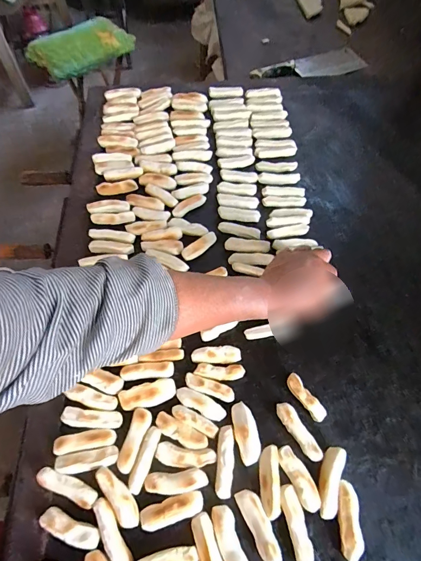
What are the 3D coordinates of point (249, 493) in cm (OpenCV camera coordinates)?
(4.2, 23.3, 38.6)

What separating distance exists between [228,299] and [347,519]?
10.53 inches

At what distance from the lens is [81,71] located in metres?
1.472

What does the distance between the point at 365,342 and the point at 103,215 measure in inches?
17.80

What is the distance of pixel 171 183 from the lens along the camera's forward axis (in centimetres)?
62.4

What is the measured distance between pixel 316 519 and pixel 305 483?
0.138ft

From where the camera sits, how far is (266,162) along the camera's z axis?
658 mm

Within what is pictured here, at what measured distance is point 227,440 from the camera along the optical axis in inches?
16.20

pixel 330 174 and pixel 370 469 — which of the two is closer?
pixel 370 469

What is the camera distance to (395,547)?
38.2 cm

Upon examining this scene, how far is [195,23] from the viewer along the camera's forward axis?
5.419 ft

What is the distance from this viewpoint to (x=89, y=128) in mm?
735

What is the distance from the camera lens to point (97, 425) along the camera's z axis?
42.3 cm

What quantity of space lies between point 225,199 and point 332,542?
0.489 metres

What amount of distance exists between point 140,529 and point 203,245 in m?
0.371

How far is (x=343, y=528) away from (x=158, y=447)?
216 mm

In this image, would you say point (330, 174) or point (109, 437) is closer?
point (109, 437)

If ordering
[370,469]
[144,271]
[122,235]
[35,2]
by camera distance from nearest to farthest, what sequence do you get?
[144,271], [370,469], [122,235], [35,2]

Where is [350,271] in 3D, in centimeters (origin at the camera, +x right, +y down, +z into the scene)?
(21.5, -1.4, 54.5)

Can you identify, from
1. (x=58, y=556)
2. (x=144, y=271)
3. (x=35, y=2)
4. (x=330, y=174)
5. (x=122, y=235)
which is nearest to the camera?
(x=144, y=271)

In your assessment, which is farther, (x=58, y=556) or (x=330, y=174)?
(x=330, y=174)

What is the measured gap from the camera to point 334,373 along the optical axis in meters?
0.470

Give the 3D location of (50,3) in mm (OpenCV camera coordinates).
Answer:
(-966, -1669, 2130)
